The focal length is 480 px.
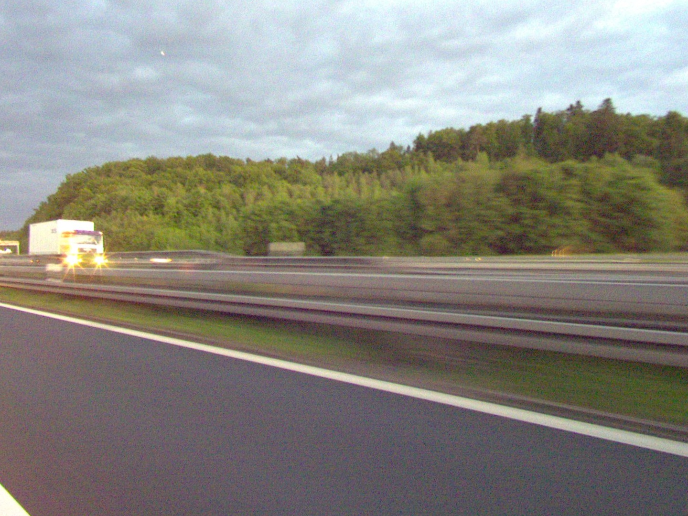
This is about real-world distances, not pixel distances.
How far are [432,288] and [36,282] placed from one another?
16043 millimetres

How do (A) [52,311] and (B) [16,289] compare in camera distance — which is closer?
(A) [52,311]

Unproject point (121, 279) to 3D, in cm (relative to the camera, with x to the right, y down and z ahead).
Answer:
(-624, 59, 1311)

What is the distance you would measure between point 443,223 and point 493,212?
7758 millimetres

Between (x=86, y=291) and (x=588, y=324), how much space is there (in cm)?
1225

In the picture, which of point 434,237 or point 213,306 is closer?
point 213,306

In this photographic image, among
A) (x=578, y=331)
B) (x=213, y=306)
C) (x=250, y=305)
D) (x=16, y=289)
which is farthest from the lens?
(x=16, y=289)

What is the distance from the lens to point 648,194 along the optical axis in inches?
2824

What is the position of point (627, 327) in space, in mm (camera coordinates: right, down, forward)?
(2688, 641, 4662)

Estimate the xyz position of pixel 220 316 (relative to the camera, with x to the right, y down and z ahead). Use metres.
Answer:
(-2.70, 1.25, 10.36)

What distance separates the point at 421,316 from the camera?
6.05 m

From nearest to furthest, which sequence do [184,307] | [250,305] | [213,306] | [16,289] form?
[250,305] < [213,306] < [184,307] < [16,289]

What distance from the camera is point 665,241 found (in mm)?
71494

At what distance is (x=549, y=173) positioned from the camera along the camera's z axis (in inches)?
2942

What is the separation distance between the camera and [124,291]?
1120cm

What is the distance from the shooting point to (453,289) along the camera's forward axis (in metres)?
5.99

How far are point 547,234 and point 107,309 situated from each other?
74.8 m

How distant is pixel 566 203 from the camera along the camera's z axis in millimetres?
70389

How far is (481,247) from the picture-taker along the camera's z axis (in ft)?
244

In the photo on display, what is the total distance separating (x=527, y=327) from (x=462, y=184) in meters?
75.7

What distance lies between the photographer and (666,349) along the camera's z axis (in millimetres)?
4517

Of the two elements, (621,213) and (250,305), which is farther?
(621,213)

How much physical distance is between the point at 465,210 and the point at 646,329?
235ft
